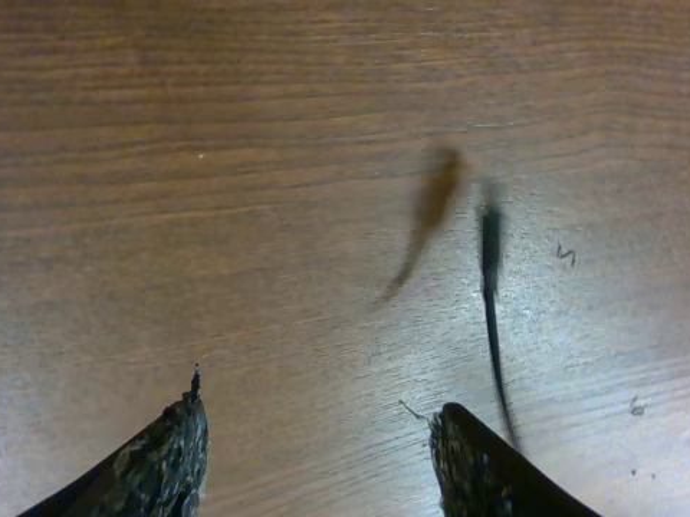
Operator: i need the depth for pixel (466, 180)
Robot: 0.203 m
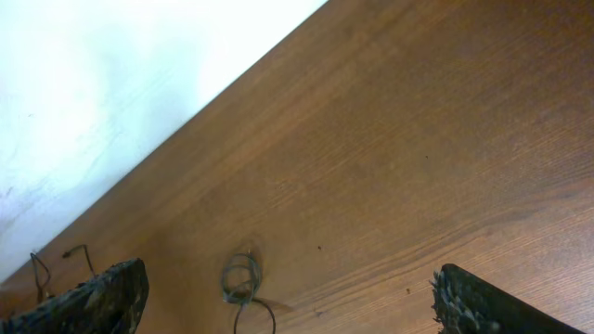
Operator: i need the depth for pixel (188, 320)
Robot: 0.553 m
